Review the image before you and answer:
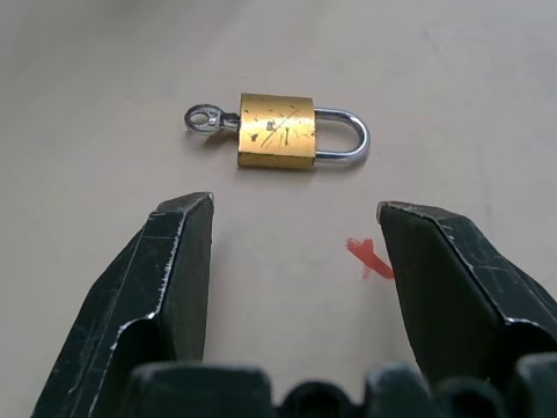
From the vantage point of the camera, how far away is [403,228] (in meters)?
0.094

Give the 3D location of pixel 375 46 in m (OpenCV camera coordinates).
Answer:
(0.035, -0.059, 0.164)

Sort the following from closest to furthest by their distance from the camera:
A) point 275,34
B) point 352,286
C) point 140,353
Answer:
point 140,353 → point 352,286 → point 275,34

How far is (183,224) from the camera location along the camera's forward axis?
77 mm

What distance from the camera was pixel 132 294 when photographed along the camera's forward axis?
6.4cm

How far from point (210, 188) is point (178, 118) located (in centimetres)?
2.7

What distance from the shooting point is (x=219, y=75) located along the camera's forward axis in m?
0.151

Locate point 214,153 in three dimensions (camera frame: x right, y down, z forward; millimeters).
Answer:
(-19, -17, 139)

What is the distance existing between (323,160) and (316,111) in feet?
0.058

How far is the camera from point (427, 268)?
0.081 meters

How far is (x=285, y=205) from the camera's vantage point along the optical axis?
0.134 meters

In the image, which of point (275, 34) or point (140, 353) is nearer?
point (140, 353)

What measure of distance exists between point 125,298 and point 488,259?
0.178 ft

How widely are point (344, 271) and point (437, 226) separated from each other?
0.051 m

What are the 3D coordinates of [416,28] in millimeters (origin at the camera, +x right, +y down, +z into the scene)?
(52, -68, 171)

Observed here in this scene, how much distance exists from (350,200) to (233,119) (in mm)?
43

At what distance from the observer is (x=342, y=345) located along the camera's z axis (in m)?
0.116

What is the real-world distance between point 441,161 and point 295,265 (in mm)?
60

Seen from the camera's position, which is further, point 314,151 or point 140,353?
point 314,151

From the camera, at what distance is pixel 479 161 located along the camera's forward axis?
0.486 ft

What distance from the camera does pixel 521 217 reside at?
0.460 ft

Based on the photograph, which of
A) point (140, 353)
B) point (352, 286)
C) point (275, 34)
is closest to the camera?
point (140, 353)

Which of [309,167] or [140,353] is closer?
[140,353]
